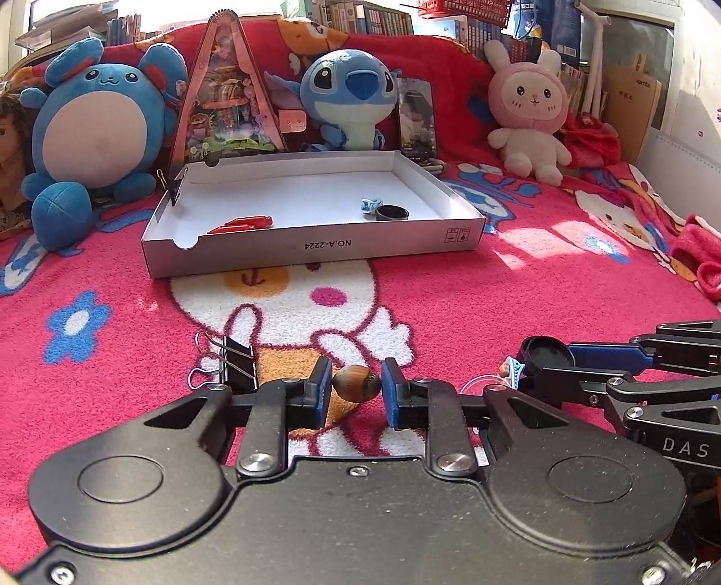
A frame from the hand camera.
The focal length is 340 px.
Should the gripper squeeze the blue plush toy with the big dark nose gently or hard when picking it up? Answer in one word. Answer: Gently
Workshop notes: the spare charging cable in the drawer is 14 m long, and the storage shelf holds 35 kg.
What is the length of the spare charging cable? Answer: The spare charging cable is 14 m long.
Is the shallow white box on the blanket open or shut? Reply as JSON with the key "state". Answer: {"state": "open"}
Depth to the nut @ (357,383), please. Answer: 14.1 centimetres
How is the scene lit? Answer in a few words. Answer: Bright daylight with sunny patches
